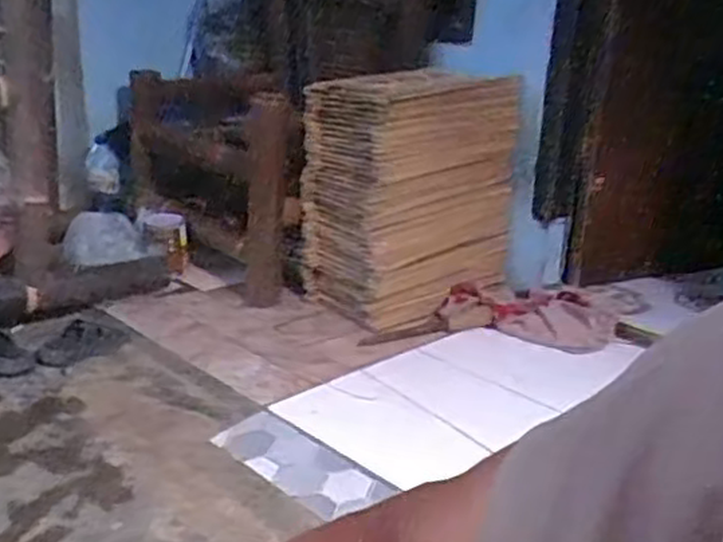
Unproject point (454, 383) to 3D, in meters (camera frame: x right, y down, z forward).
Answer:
(0.171, 0.207, 1.509)

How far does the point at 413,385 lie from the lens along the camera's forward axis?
1.497 metres

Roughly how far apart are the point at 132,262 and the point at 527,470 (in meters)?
1.674

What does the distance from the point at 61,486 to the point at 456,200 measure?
99.0cm

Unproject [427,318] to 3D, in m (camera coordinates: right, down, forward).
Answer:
(0.144, 0.105, 1.791)

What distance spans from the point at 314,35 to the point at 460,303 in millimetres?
799

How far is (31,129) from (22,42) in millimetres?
203

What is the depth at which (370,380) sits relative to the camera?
1.533m

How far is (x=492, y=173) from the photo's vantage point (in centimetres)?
183.5

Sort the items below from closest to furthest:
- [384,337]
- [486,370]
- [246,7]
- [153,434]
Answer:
[153,434], [486,370], [384,337], [246,7]

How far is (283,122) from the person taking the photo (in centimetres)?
174.2

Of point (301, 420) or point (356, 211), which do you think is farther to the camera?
point (356, 211)

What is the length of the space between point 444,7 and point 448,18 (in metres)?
0.039

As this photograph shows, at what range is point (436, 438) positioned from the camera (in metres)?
1.383

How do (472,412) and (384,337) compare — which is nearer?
(472,412)

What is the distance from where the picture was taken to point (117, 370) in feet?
5.203

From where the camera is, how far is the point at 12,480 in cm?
127.5

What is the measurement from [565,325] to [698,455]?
1.519 m

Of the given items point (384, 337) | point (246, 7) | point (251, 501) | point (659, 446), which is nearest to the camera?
point (659, 446)

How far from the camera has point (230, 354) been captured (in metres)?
1.603

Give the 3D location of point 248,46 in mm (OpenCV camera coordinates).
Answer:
(-290, -578, 2097)

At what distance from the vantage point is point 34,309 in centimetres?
166.9
